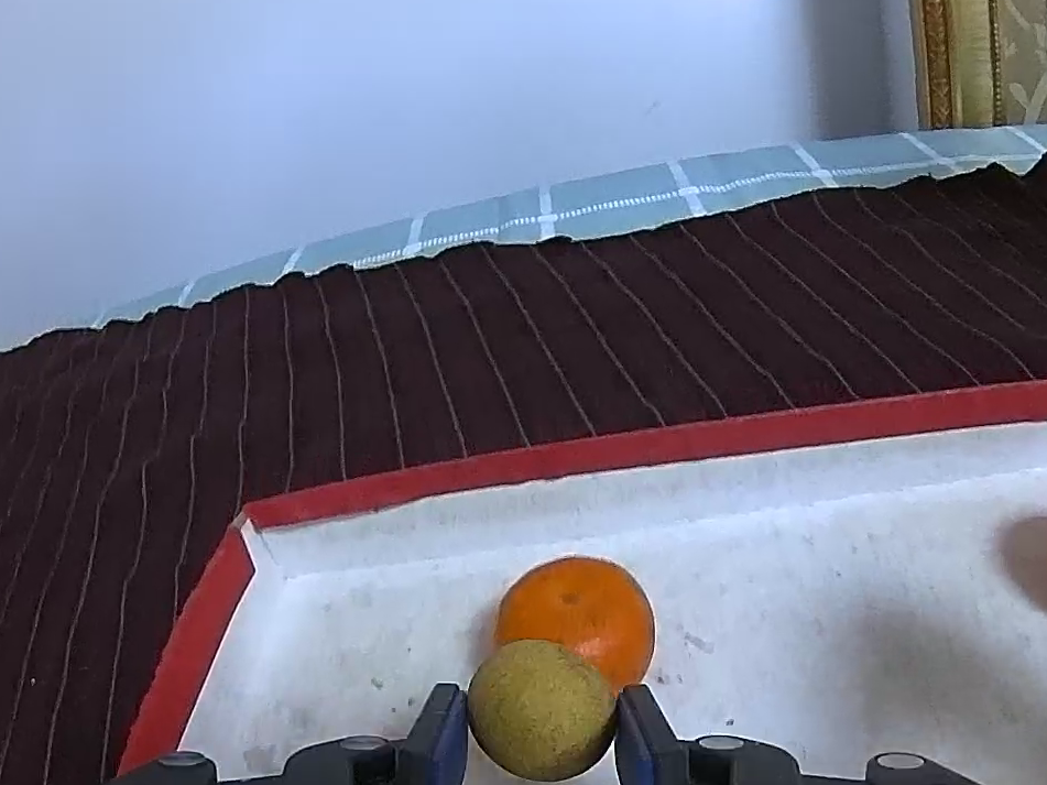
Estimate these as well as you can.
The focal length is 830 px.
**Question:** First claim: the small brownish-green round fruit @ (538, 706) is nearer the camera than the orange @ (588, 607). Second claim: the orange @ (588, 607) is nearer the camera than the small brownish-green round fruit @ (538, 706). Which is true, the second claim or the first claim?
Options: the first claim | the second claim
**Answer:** the first claim

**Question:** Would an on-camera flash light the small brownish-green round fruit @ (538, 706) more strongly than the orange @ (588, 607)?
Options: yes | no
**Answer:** yes

